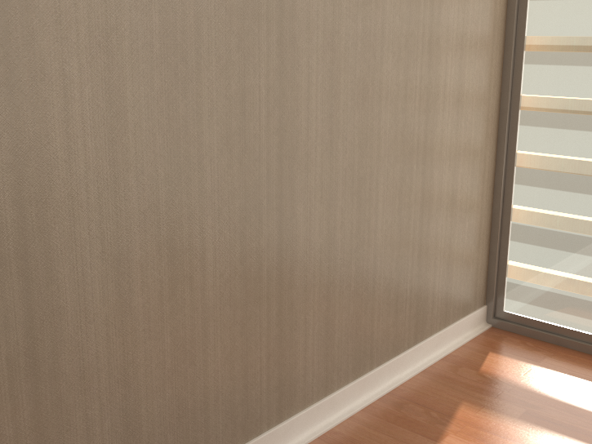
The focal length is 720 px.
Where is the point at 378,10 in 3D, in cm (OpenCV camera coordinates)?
(33, -85, 290)

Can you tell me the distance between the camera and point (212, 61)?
89.9 inches

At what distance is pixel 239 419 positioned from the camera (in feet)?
8.79

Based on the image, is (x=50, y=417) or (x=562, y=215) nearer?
(x=50, y=417)

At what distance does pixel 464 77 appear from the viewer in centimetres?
352

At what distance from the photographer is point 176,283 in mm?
2330

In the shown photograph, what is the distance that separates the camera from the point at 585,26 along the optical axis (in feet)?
11.6

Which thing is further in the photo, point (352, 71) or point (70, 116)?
point (352, 71)

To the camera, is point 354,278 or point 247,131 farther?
point 354,278

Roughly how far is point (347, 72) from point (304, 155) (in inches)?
15.5

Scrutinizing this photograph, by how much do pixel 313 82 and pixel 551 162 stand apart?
169 centimetres

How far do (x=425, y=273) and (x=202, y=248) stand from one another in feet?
4.97

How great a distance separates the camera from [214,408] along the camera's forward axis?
8.42 ft

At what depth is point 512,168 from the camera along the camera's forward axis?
3912 millimetres

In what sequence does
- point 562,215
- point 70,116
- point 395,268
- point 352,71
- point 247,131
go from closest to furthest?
point 70,116
point 247,131
point 352,71
point 395,268
point 562,215

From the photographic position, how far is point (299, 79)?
2.61 meters

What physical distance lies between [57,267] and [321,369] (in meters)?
1.37

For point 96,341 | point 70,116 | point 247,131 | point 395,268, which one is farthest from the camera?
point 395,268

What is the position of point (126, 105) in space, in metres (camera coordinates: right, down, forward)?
(-0.48, -0.33, 2.07)

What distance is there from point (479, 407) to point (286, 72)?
1.75 meters

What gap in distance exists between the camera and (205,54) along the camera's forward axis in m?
2.26

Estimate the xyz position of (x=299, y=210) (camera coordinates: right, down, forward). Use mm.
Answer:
(12, -45, 2736)

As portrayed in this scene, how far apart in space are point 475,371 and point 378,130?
4.48 feet
